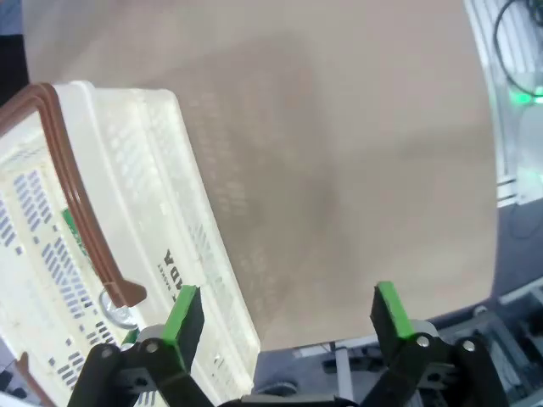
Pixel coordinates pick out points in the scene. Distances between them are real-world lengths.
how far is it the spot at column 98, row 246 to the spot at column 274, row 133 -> Approximately 225 mm
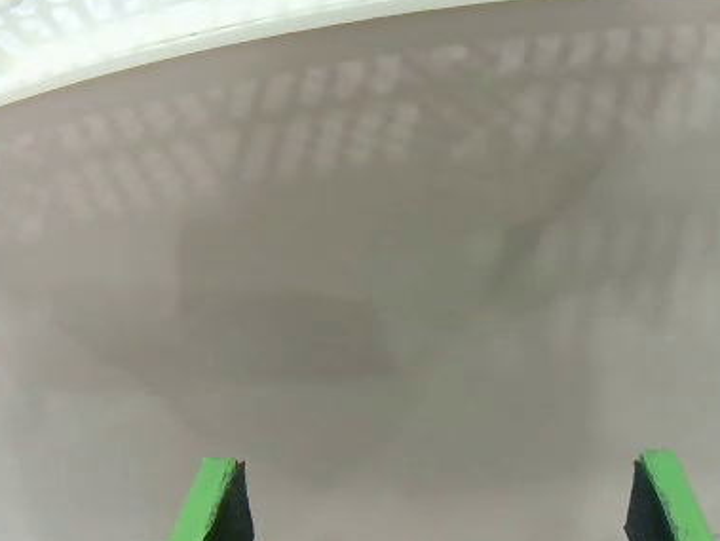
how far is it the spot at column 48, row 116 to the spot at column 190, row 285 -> Approximately 80 mm
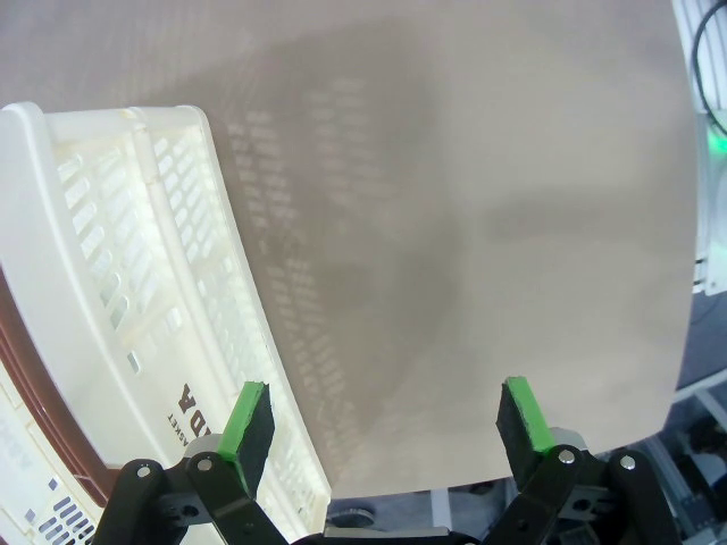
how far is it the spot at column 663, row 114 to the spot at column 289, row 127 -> Approximately 276 mm
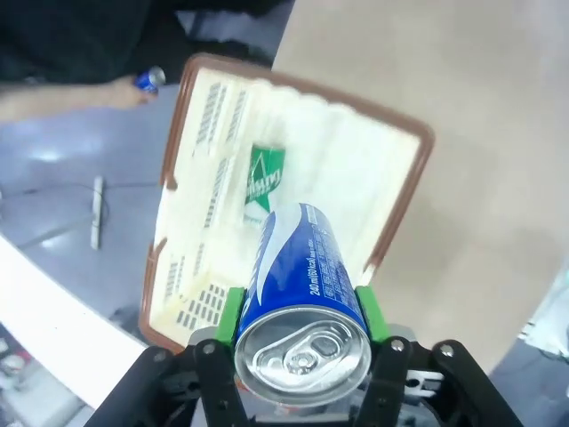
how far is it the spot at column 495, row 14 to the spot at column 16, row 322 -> Approximately 1785 mm
